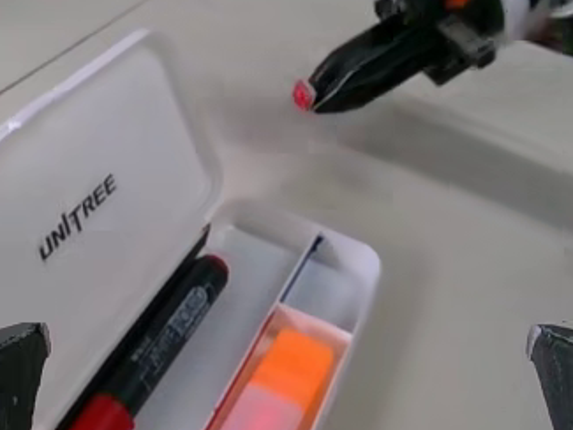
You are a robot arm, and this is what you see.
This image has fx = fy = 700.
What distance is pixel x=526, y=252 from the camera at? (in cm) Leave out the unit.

40.4

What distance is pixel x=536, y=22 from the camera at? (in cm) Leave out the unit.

43.4

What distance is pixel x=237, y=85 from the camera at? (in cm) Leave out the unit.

46.7

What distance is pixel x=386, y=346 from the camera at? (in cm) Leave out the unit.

32.1

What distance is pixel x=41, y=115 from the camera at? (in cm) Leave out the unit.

25.0

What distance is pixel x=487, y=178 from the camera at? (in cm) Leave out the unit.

45.4

